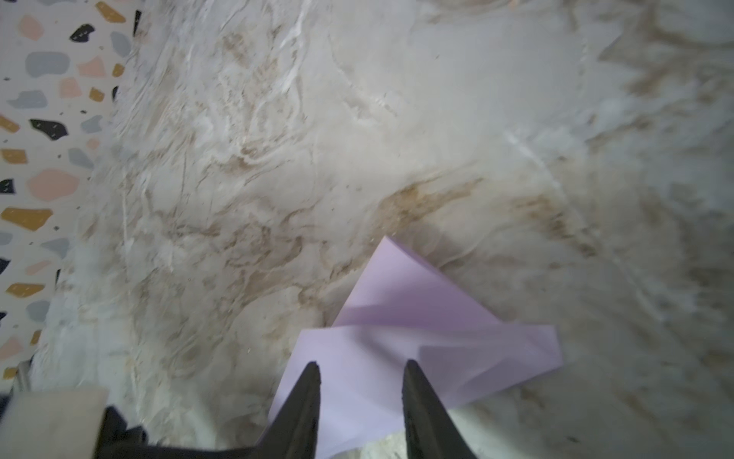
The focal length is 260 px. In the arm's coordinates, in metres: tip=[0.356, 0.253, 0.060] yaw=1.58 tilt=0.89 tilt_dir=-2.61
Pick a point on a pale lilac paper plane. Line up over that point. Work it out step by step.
Pale lilac paper plane: pixel (406, 316)
Where the gripper would land: (400, 356)
Error right in the image ≈ 0.005 m
Error up in the image ≈ 0.018 m
Image right, in the arm's axes = (cos(yaw), sin(yaw)) = (cos(1.58), sin(1.58)) = (-0.009, 1.000)
Image up, in the arm's axes = (-sin(yaw), cos(yaw)) = (-1.000, -0.009)
Move = error right * image right + error up * image up = 0.005 * (-0.009, 1.000) + 0.018 * (-1.000, -0.009) = (-0.018, 0.005) m
New position = tip + move = (0.356, 0.253) + (-0.018, 0.005) = (0.338, 0.258) m
Length of the move = sqrt((-0.018)^2 + 0.005^2) = 0.019 m
Lined up before moving (within 0.02 m)? 0.019 < 0.02, so yes
